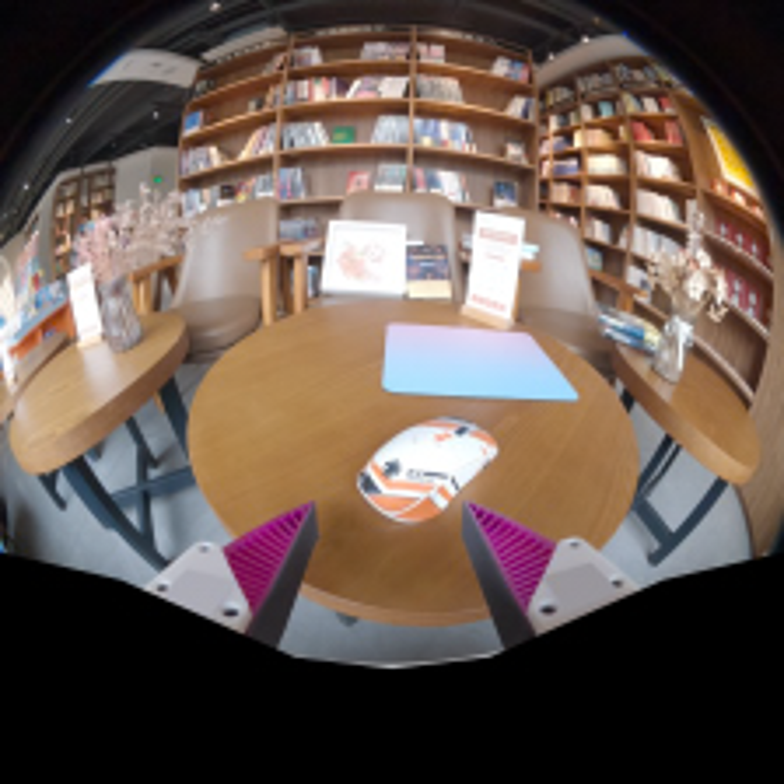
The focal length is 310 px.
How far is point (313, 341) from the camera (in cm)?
45.4
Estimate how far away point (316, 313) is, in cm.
56.1
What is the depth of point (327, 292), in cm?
97.6
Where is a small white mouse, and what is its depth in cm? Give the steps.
Pixel: (418, 470)
Endpoints: (397, 437), (454, 494)
Span in pixels = sqrt((454 - 397)^2 + (494 - 437)^2) = 81 px
Real span: about 6.4 cm
Distance = focal length * real span / span in pixels = 310 * 6.4 / 81 = 24.5 cm
